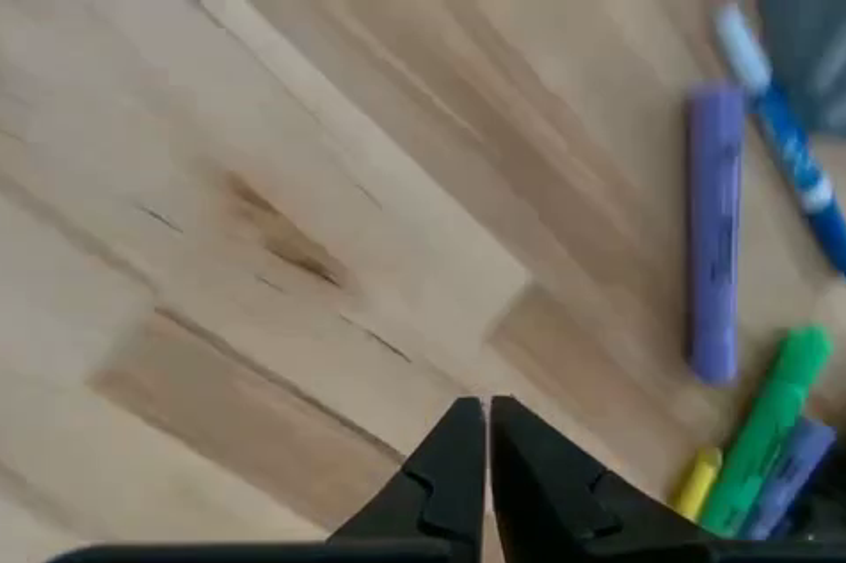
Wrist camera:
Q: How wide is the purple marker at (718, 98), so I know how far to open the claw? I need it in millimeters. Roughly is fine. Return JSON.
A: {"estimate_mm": 19}
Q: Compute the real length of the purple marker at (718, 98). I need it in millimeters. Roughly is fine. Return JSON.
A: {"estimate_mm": 127}
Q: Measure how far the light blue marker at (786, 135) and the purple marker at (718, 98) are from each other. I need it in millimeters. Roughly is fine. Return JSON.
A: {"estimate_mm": 38}
